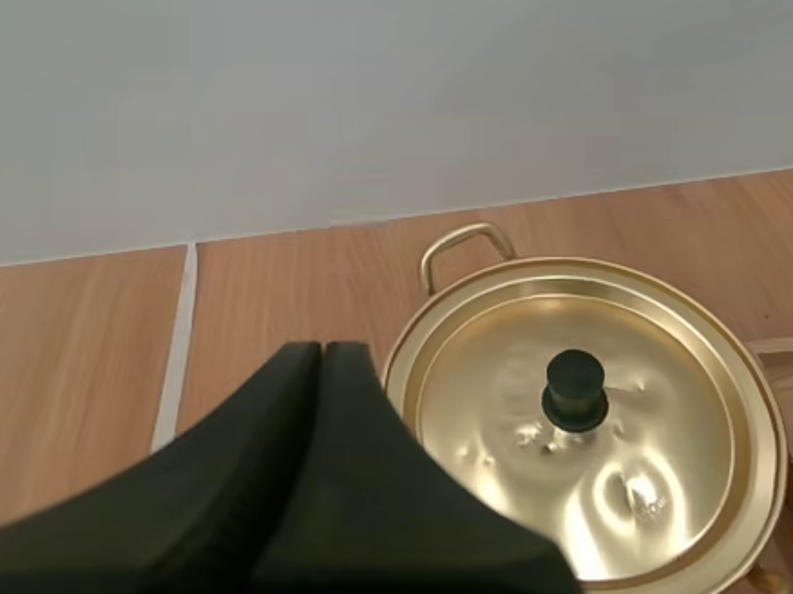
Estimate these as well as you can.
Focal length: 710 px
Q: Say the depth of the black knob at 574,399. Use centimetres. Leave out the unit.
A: 27.7
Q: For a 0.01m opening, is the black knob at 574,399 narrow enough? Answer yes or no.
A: no
